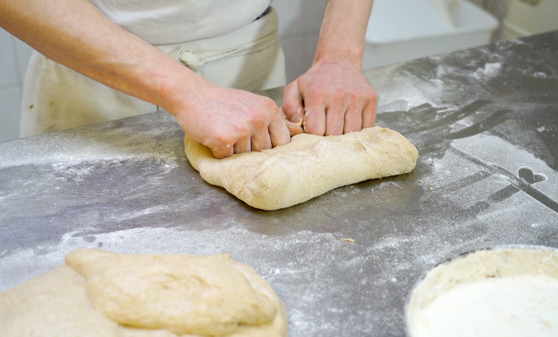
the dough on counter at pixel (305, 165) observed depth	104.8 centimetres
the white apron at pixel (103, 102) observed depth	127.6 centimetres
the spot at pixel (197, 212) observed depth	102.2 centimetres
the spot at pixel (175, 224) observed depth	100.0 centimetres
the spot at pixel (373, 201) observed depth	105.3 centimetres
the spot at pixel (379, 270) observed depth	94.6 centimetres
